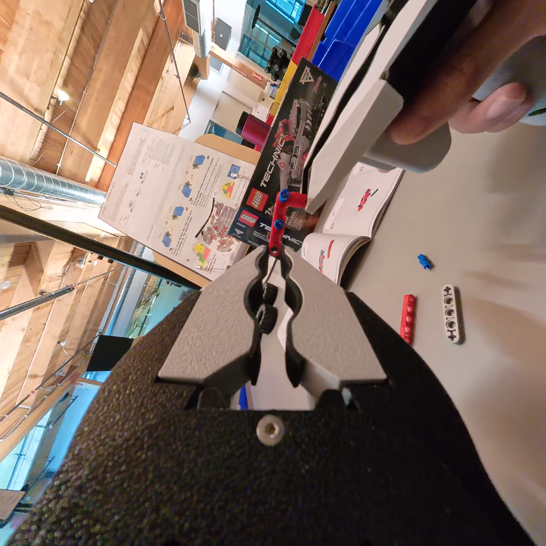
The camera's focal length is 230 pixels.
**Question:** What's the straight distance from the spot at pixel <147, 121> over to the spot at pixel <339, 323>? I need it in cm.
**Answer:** 646.4

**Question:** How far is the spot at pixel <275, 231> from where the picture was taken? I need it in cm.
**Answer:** 13.8

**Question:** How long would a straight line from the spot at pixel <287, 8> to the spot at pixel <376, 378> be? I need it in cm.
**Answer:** 700.4

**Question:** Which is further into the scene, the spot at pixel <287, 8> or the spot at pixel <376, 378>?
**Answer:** spot at pixel <287, 8>

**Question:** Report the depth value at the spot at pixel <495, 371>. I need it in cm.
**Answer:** 11.9

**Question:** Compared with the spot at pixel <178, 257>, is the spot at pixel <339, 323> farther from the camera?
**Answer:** no

